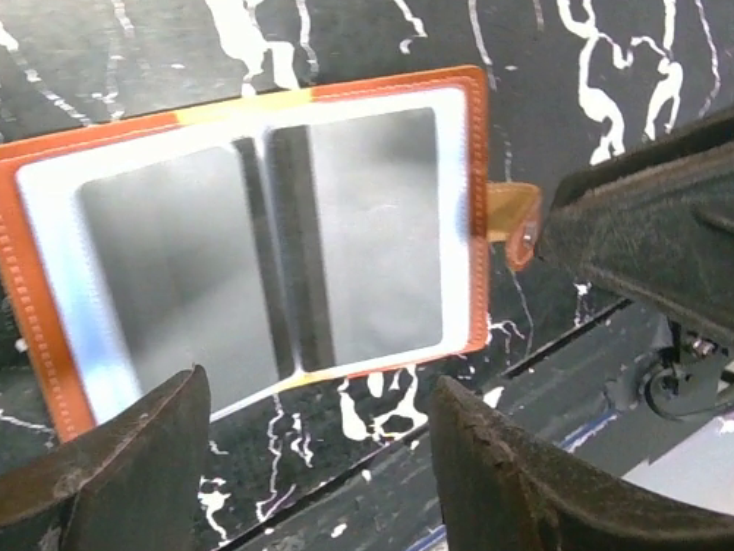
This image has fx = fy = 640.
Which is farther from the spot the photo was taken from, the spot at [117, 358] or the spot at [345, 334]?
spot at [345, 334]
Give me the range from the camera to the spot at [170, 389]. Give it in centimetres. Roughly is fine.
13
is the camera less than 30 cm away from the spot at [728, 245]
Yes.
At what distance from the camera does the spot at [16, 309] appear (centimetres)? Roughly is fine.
17
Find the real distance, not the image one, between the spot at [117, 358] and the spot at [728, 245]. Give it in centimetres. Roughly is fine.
16
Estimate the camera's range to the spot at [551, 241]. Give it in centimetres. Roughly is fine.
16
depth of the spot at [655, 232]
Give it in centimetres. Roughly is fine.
15
